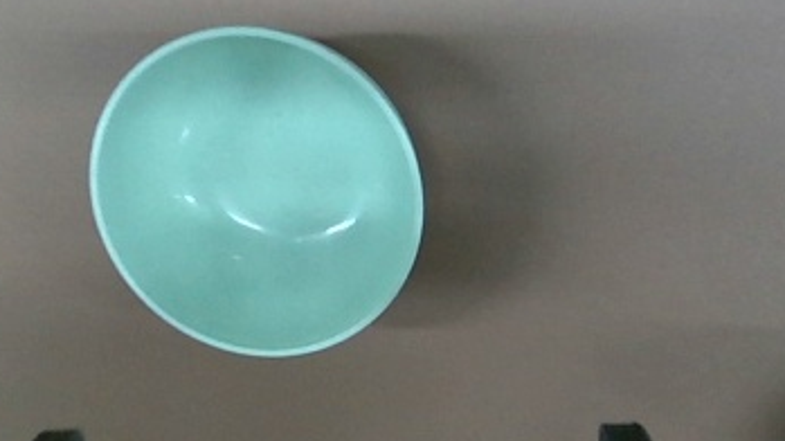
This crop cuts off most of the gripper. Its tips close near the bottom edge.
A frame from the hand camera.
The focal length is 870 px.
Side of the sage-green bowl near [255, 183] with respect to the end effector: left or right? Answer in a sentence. The answer is left.
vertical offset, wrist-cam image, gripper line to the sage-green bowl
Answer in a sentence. Go 4 mm up.
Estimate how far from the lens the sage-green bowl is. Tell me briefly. Depth: 396 mm.
